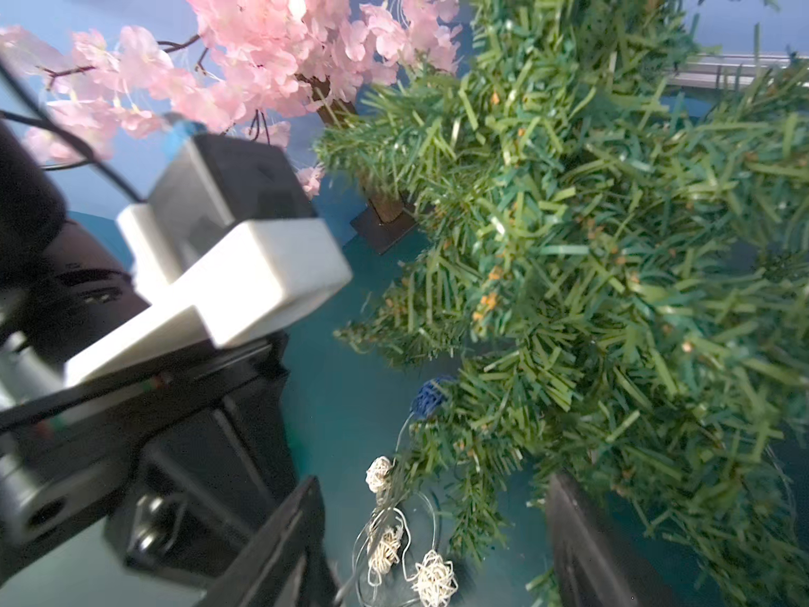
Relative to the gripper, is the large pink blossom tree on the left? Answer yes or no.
yes
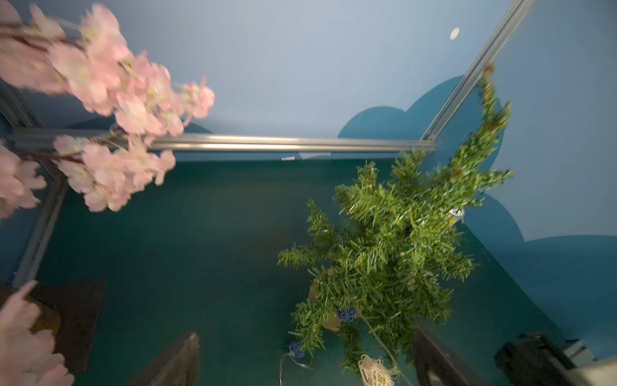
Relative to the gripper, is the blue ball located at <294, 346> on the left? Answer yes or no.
yes
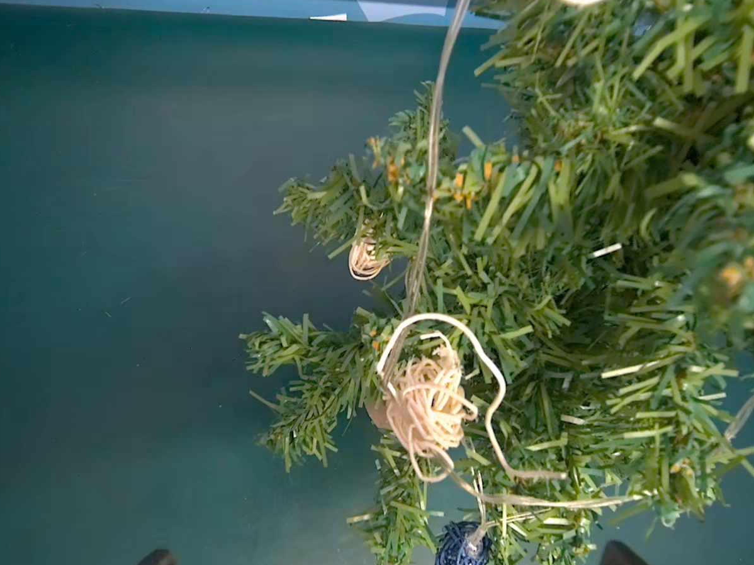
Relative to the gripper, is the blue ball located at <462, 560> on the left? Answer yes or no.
no
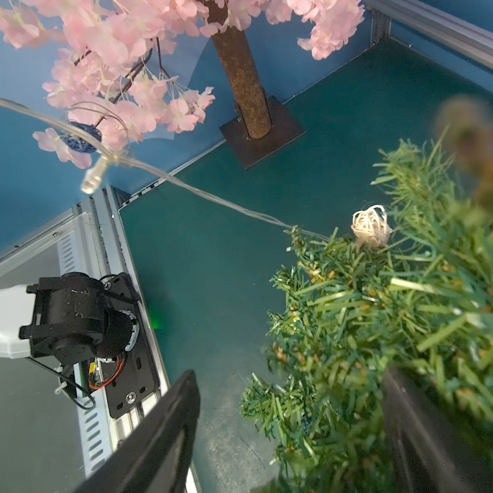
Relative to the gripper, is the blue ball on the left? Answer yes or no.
yes
